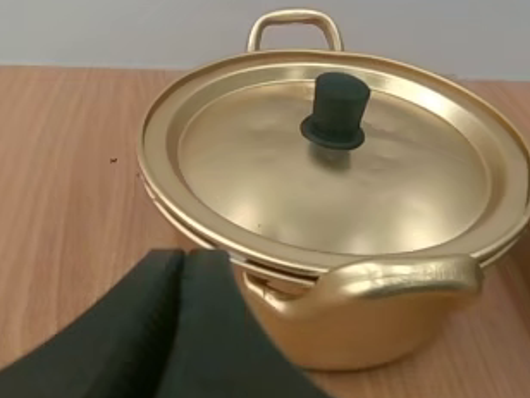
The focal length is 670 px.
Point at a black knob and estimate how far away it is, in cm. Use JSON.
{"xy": [334, 126], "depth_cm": 27.4}
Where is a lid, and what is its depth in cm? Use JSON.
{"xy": [310, 161], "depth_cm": 26.7}
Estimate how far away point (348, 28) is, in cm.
48.0
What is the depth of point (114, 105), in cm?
43.9
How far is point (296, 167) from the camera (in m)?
0.265
